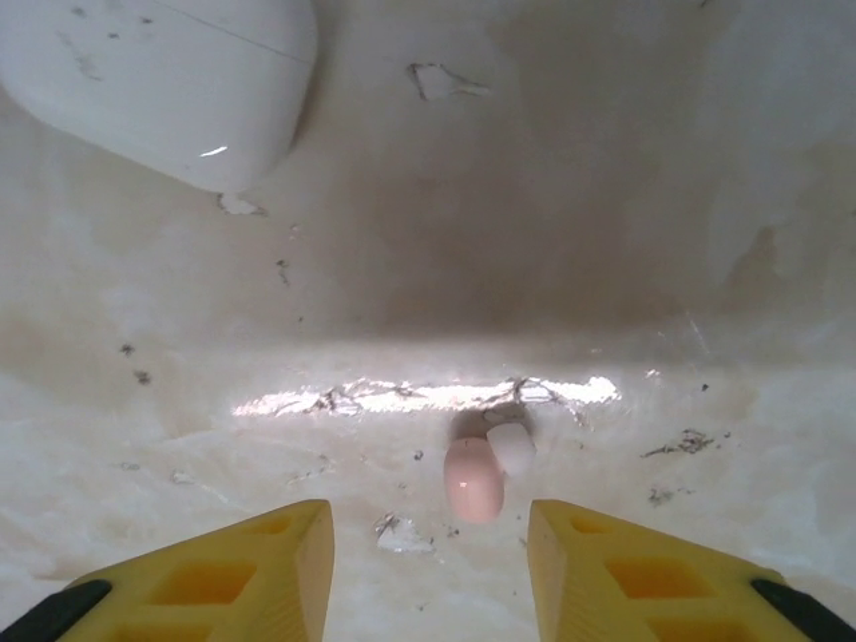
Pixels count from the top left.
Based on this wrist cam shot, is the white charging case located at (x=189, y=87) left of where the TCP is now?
Yes
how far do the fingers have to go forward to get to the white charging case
3.3 cm
